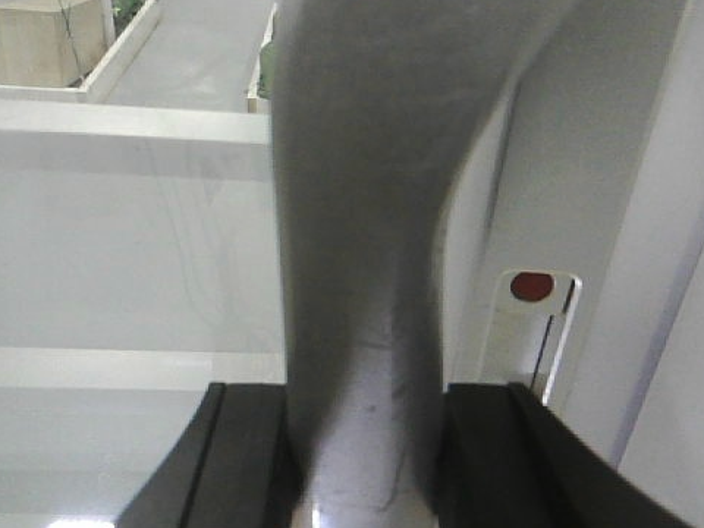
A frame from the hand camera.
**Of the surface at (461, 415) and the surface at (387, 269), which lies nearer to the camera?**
the surface at (387, 269)

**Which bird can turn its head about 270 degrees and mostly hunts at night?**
An owl

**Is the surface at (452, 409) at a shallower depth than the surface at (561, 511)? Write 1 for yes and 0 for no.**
0

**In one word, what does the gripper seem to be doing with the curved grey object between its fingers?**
Grasping

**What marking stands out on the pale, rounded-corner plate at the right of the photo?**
It has a dark red oval near its top.

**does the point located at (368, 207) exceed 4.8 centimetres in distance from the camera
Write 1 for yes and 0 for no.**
1

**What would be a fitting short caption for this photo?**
Gripper at a curved grey object

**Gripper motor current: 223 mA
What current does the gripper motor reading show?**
223 mA

